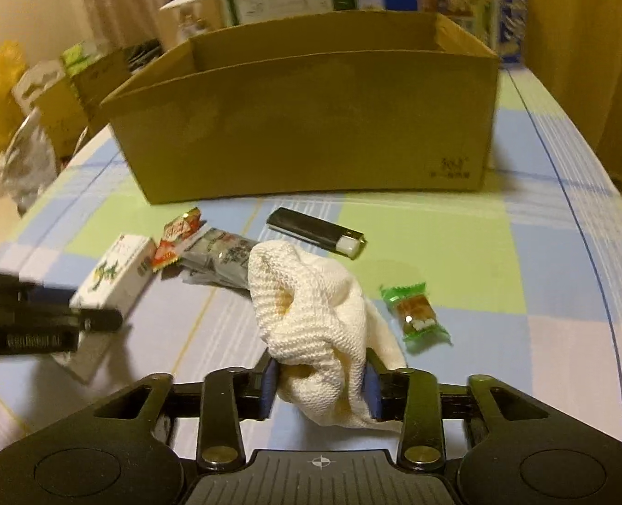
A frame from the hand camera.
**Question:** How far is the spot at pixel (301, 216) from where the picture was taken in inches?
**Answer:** 11.1 in

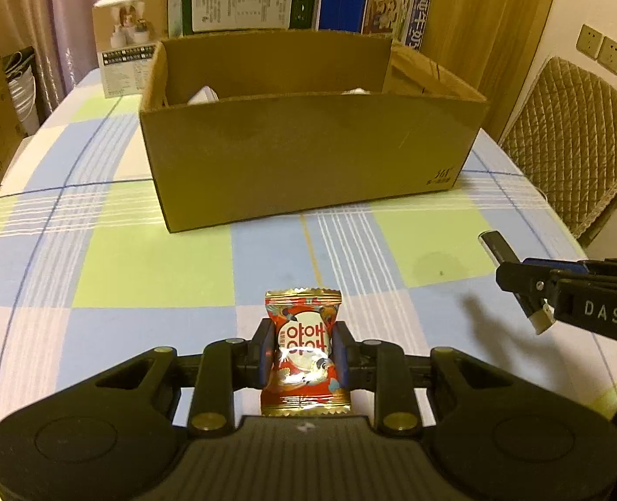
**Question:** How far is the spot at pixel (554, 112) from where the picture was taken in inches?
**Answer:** 26.5 in

